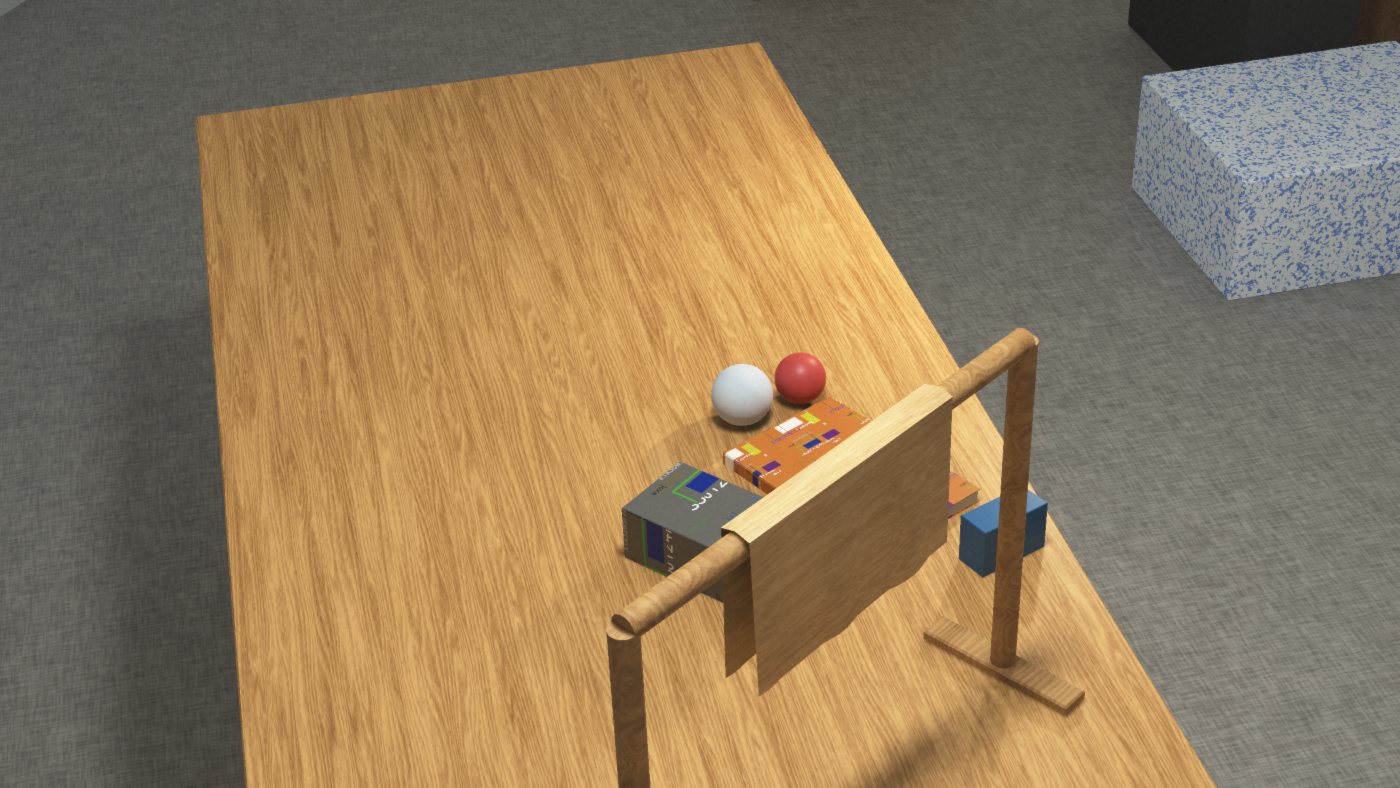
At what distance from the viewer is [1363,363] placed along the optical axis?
11.758ft

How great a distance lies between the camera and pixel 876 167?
4.221 metres

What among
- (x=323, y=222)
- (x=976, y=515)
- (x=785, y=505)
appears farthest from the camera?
(x=323, y=222)

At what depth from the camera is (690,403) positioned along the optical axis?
2.281m

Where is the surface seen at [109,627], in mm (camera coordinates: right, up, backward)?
(-889, -352, -3119)

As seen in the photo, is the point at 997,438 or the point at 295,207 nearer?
the point at 997,438

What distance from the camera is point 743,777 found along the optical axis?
5.934 feet

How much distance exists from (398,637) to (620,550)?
0.242 metres

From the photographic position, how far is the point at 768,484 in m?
2.132

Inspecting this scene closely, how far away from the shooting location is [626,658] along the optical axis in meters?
1.427

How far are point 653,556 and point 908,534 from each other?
1.464 ft

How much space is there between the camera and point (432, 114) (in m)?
2.878

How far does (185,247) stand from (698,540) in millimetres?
2337

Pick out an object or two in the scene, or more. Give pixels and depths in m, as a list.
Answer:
- ball [800, 378]: 2.235 m

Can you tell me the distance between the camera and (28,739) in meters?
2.925

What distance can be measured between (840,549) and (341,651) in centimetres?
60.5

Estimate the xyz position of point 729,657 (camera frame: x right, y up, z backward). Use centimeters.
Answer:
(2.2, -20.0, -157.2)

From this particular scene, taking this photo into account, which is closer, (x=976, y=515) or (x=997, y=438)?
(x=976, y=515)
